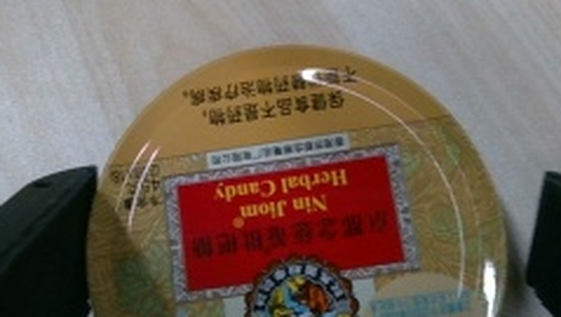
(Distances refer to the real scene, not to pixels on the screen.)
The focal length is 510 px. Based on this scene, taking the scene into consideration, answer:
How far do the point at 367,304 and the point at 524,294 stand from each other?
4.2 centimetres

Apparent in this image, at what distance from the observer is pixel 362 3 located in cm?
11.8

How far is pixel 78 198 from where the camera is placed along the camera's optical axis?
0.080 metres

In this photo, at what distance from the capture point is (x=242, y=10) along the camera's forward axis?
4.64 inches

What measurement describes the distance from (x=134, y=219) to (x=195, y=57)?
45mm

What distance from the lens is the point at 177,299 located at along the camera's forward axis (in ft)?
0.274

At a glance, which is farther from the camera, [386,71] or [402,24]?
[402,24]

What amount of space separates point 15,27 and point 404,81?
3.59 inches

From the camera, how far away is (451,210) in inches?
3.37

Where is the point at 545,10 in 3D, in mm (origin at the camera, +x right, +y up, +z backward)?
(60, 34, -116)

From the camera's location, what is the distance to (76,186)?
0.078 m

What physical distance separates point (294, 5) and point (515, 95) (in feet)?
0.174

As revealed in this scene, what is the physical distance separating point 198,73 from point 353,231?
0.039 metres

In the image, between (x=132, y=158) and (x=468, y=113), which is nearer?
(x=132, y=158)

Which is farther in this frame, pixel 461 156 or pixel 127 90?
pixel 127 90

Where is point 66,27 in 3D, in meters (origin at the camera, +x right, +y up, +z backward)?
(-0.050, 0.031, -0.118)

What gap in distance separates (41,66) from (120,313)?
64 millimetres

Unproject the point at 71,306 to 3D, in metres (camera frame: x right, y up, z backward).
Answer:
(-0.032, -0.023, -0.078)

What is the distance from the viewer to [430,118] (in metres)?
0.088

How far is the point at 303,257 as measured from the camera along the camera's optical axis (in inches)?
3.33

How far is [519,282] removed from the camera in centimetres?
10.6
